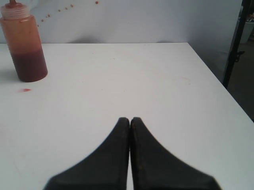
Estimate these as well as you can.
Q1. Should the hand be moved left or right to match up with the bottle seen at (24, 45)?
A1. Left.

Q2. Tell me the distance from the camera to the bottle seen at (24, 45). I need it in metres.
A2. 0.400 metres.

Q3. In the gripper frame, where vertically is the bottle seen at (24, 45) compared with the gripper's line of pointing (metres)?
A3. 0.013 metres up.

